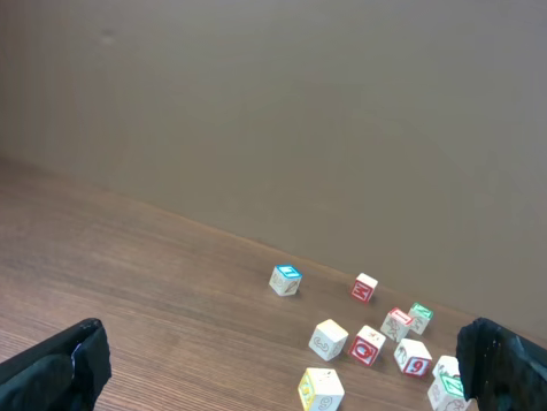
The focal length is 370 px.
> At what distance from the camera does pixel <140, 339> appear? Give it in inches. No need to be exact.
15
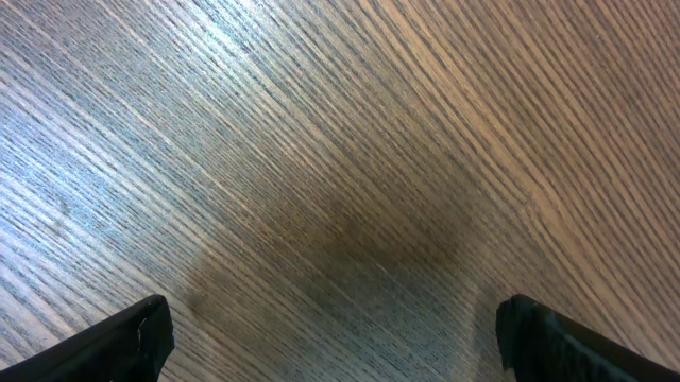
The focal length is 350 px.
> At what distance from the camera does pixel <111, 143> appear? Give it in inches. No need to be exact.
4
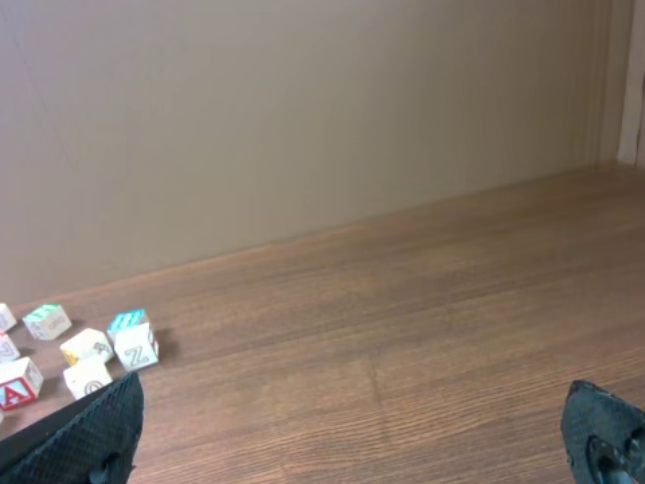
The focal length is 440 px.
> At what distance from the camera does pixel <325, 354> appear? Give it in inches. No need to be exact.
16
